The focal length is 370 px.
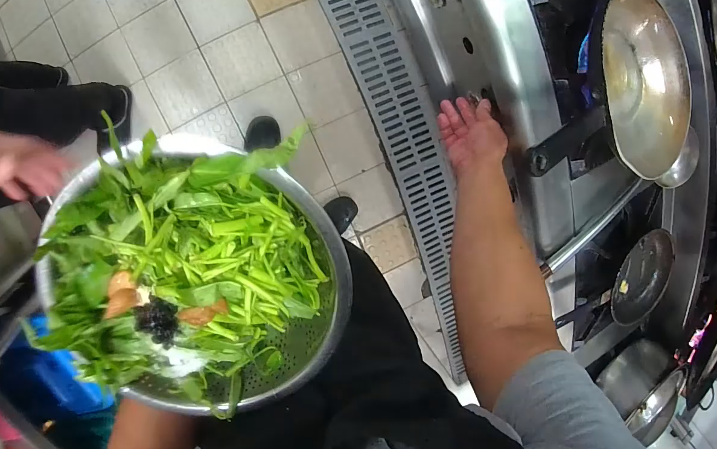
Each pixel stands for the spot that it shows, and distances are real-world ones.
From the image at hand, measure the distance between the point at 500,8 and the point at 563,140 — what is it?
0.661 feet

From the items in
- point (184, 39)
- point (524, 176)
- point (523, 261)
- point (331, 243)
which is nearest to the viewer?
point (331, 243)

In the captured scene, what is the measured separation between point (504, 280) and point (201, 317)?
0.935ft

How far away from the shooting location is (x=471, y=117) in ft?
1.84

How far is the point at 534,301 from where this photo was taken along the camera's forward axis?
0.34m

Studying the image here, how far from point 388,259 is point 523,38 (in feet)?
3.45

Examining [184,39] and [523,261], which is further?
[184,39]

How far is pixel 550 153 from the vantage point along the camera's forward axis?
1.084 feet

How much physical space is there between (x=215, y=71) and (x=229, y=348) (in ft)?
3.40

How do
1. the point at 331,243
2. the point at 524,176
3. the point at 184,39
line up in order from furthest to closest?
1. the point at 184,39
2. the point at 524,176
3. the point at 331,243

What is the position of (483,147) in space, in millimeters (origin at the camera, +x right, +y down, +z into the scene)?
(169, -102, 473)

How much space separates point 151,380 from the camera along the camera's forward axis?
0.27 meters

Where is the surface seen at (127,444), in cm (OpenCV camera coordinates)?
(-22.7, 22.7, 27.5)

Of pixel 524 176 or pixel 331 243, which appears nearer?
pixel 331 243

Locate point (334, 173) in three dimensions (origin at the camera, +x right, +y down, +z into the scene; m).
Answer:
(-0.078, -0.171, 1.240)

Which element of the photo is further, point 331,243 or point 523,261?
point 523,261

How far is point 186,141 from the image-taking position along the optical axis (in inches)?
41.89

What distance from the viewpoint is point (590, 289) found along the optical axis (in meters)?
0.63

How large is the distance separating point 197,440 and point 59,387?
0.63 metres

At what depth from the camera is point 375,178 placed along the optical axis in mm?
1280

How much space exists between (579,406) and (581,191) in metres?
0.43

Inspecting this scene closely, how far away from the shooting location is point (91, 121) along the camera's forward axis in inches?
30.24

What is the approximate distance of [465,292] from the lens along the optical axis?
14.78 inches
